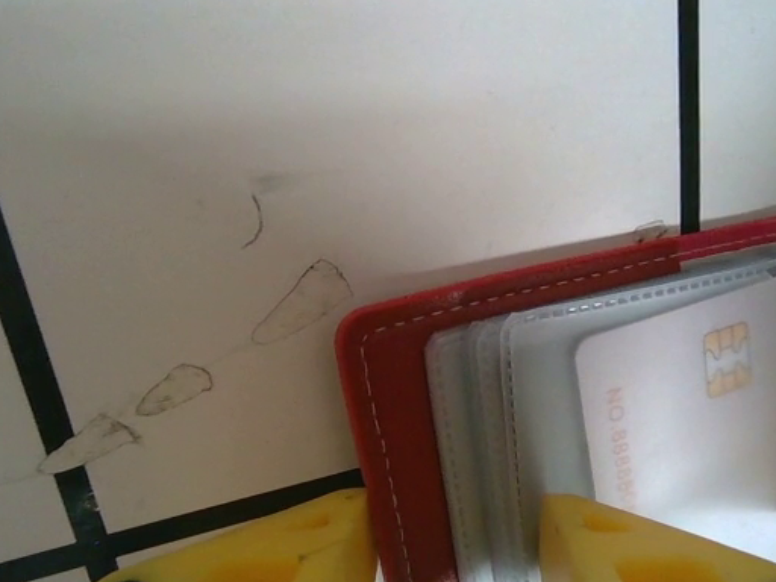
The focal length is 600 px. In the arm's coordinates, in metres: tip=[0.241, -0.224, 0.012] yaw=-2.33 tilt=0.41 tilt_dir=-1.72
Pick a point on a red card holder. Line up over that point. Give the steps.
Red card holder: pixel (382, 337)
Spot straight below the gripper: (457, 520)
Error right in the picture ≈ -0.011 m
Error up in the picture ≈ 0.030 m
Picture right, in the arm's axes = (cos(yaw), sin(yaw)) = (cos(-2.33), sin(-2.33)) = (-0.688, -0.725)
Picture up, in the arm's axes = (-sin(yaw), cos(yaw)) = (0.725, -0.688)
Move = error right × picture right + error up × picture up = -0.011 × (-0.688, -0.725) + 0.030 × (0.725, -0.688) = (0.029, -0.013) m
Target = tip + move = (0.241, -0.224) + (0.029, -0.013) = (0.270, -0.237) m
Length of the move = √(0.029² + (-0.013)²) = 0.032 m
Lined up before the move (within 0.02 m)? 0.032 ≥ 0.02, so no
